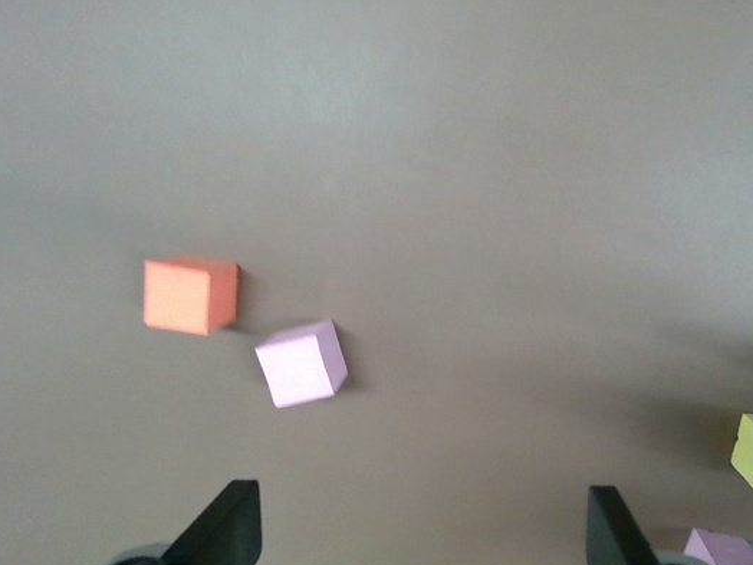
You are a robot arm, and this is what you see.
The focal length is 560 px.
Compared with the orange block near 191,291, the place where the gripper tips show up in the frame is lower.
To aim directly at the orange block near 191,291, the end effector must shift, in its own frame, up.
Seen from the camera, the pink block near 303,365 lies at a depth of 52.0 cm.
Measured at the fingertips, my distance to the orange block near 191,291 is 42.5 cm.
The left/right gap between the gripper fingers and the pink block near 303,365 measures 13.6 cm left.
